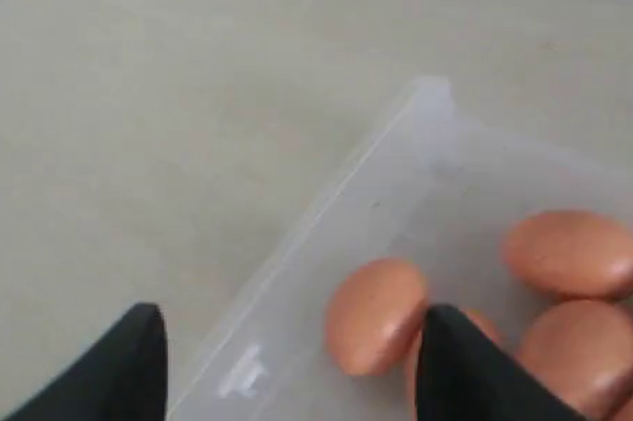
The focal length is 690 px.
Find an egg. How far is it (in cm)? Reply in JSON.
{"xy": [570, 253], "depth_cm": 29.3}
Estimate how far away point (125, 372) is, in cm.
9.3
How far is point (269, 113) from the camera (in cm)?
48.0
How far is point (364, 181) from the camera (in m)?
0.364
